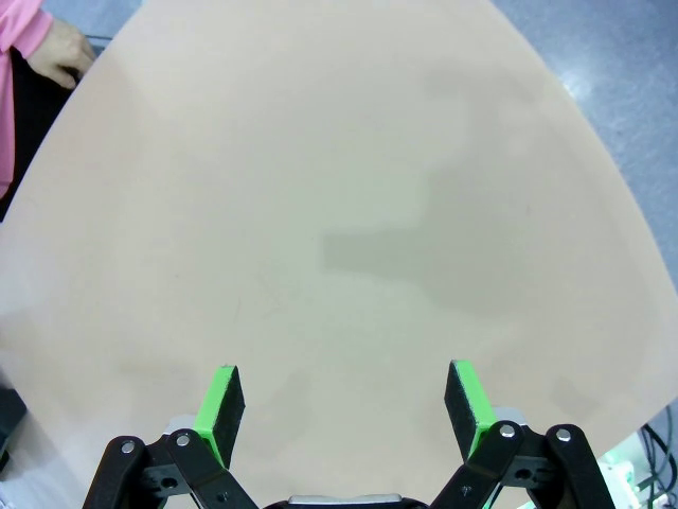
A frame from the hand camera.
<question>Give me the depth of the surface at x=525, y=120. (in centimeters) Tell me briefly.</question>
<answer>Roughly 23.5 cm from the viewpoint.</answer>
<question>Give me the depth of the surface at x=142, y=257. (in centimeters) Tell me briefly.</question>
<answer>Roughly 30.8 cm from the viewpoint.</answer>
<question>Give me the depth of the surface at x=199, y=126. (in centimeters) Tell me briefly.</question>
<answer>Roughly 27.7 cm from the viewpoint.</answer>
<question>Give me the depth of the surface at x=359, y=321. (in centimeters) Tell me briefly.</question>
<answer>Roughly 28.4 cm from the viewpoint.</answer>
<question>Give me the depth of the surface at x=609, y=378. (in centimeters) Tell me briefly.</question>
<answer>Roughly 25.6 cm from the viewpoint.</answer>
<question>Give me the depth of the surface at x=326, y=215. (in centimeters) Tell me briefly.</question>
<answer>Roughly 27.3 cm from the viewpoint.</answer>
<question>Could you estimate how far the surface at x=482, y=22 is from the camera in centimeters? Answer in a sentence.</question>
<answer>It's roughly 22.6 cm from the lens.</answer>
